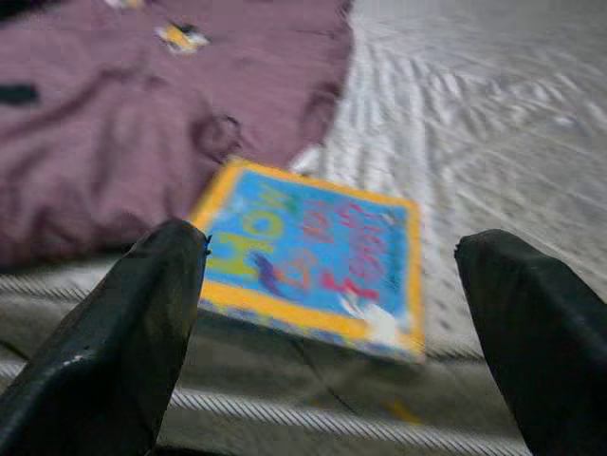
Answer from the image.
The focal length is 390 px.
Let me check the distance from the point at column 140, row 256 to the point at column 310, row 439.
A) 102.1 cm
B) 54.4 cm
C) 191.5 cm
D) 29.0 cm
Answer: D
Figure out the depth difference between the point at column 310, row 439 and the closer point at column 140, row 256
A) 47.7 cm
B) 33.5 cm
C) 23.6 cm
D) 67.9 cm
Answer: C
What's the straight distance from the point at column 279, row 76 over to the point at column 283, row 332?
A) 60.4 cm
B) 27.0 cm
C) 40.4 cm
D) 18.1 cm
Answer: C
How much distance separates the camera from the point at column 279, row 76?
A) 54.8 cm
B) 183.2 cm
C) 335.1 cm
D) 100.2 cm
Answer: A
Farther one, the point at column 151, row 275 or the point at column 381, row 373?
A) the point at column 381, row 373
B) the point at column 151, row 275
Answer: A
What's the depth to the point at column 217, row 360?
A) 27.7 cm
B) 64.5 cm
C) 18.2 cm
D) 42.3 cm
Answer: A
